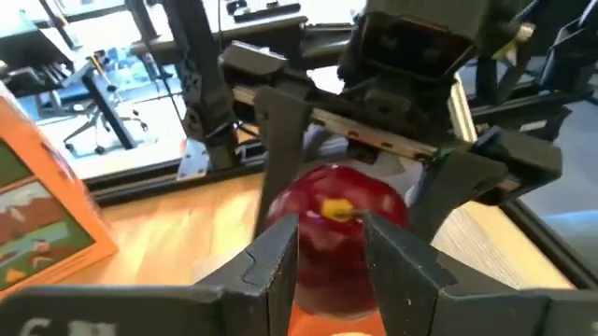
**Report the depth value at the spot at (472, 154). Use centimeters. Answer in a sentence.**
It's about 14.0 centimeters away.

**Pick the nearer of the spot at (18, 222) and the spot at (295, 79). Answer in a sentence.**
The nearer one is the spot at (295, 79).

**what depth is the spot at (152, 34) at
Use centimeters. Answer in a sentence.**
I'd estimate 71.2 centimeters.

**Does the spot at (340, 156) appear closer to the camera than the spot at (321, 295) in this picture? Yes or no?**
No

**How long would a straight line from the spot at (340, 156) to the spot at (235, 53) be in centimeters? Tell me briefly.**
Somewhere around 33.9 centimeters.

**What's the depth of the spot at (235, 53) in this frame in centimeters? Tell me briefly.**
Depth: 16.5 centimeters.

